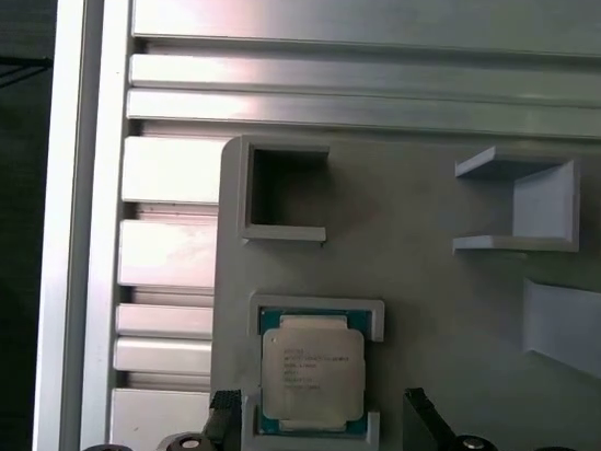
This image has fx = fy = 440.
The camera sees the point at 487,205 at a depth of 20.0 centimetres.
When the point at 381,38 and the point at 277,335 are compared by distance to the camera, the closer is the point at 277,335.
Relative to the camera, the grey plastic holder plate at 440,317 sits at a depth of 19.7 centimetres.
